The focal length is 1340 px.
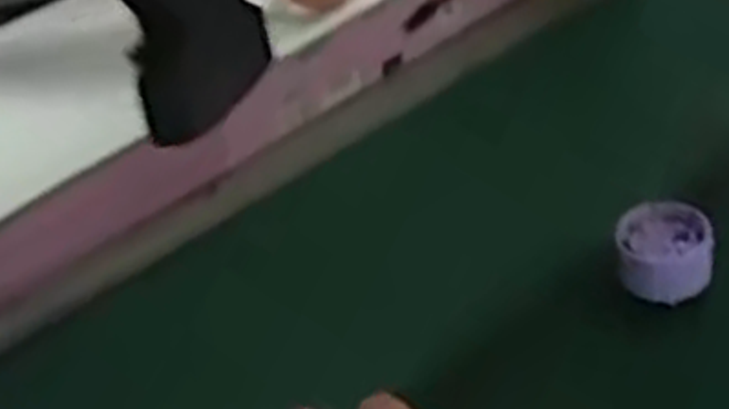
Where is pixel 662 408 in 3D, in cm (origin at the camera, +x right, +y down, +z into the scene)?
(14.6, 10.0, 65.0)

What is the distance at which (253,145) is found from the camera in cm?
78.1

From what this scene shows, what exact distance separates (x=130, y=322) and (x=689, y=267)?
0.948 feet

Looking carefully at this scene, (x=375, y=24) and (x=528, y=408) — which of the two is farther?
(x=375, y=24)

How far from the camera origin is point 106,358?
0.71 m

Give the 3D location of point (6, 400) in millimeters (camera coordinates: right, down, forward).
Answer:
(-182, 100, 721)

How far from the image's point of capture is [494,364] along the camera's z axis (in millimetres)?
669

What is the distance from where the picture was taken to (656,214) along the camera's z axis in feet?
2.19

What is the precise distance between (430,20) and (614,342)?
11.36 inches

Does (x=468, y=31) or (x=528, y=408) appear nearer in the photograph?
(x=528, y=408)

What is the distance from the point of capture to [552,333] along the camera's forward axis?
659 millimetres

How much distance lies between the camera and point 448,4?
2.831 ft

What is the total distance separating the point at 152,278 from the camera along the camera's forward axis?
71.9 centimetres

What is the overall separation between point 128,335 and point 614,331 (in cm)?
25.1

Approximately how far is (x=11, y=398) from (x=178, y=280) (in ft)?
0.34

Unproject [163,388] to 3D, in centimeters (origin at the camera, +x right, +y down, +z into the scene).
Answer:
(-10.1, 9.3, 70.6)

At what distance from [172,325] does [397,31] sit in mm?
248

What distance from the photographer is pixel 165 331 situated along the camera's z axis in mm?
710

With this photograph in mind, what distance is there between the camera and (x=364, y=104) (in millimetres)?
858

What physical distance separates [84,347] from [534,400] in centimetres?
23.5
